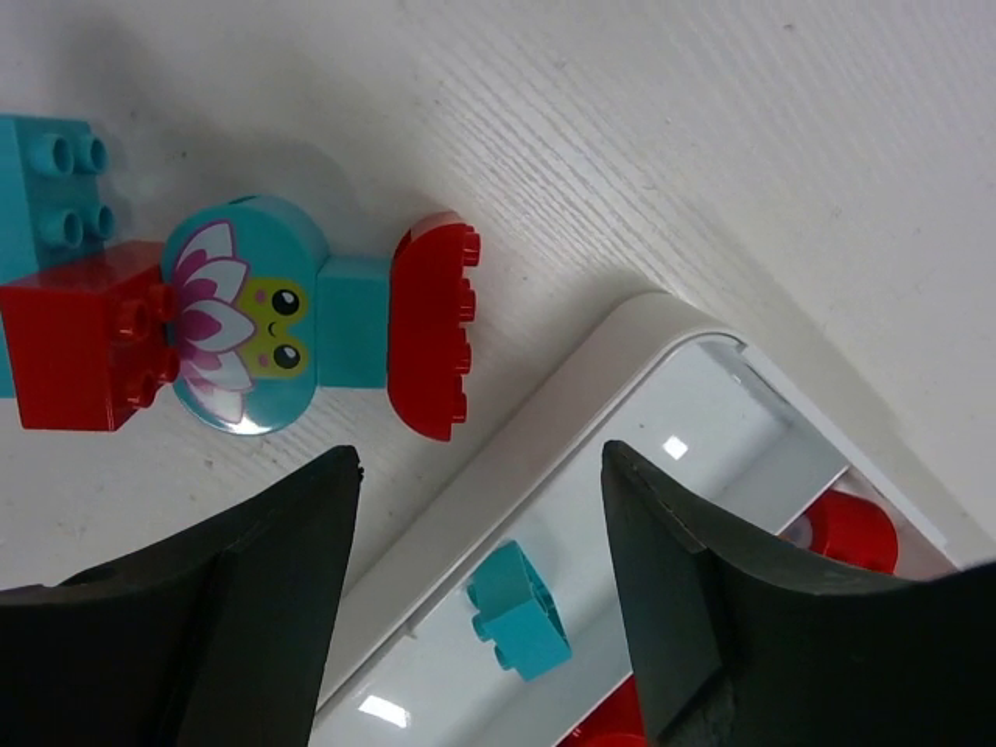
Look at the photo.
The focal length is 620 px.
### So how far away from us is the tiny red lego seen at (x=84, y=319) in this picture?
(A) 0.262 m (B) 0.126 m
B

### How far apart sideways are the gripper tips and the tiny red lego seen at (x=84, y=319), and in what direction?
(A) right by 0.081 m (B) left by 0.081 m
B

